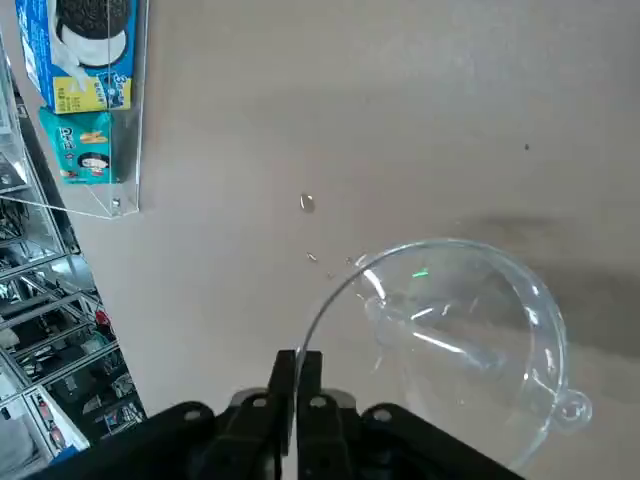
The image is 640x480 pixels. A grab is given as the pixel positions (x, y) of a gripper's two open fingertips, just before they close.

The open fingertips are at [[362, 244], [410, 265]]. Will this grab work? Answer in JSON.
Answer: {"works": false, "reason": "slips"}

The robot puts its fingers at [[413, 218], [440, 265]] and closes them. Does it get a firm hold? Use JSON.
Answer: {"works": true}

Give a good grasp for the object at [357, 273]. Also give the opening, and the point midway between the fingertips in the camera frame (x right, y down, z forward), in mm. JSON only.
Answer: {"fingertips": [[373, 229], [397, 279]], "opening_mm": 34, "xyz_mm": [38, 6, 235]}

